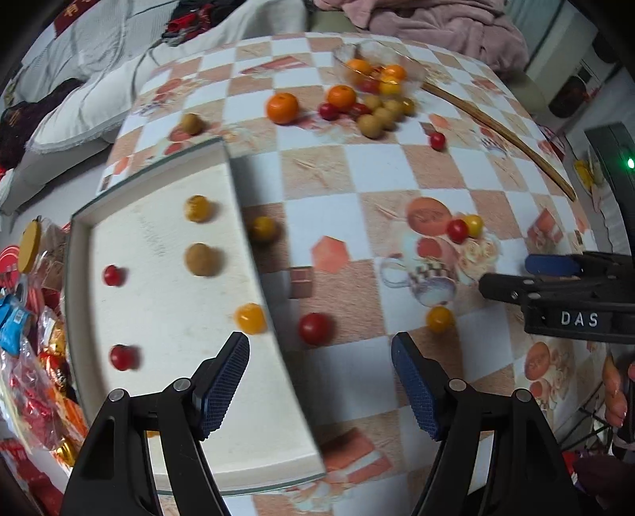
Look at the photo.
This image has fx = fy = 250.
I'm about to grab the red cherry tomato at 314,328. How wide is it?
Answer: Around 2.4 cm
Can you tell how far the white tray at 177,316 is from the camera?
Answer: Around 17.6 cm
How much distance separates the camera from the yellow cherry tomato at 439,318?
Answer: Around 17.1 cm
